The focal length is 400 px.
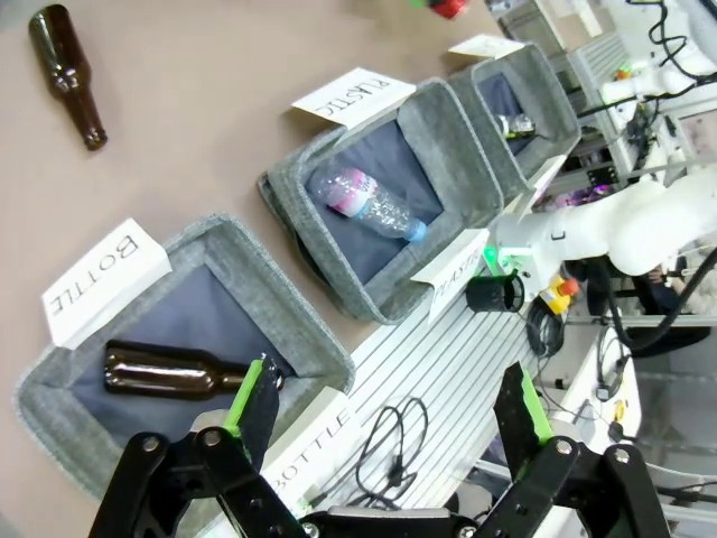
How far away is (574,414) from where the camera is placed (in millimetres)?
923

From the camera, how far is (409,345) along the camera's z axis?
0.76 m

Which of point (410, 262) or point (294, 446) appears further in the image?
point (410, 262)

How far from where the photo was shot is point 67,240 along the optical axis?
0.35 m

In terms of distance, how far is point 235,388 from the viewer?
43.2 centimetres

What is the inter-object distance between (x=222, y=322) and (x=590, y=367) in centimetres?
97.2

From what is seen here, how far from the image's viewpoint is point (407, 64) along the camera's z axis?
2.130ft

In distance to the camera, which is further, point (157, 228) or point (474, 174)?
point (474, 174)

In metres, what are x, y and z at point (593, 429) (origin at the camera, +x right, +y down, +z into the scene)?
(0.645, 0.398, 0.982)

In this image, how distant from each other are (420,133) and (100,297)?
0.50 m

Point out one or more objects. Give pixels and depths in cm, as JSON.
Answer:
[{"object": "BOTTLE basket", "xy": [304, 315], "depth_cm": 40.2}]

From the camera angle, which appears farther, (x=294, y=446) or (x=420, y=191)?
(x=420, y=191)

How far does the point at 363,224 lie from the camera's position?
0.55 meters

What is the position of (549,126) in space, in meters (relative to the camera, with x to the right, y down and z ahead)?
(0.402, -0.360, 0.780)

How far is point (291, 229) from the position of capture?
0.50 metres

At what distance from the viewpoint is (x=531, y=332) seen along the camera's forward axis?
0.99 meters

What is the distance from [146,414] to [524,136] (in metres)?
0.83

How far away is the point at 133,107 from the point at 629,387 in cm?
149.9
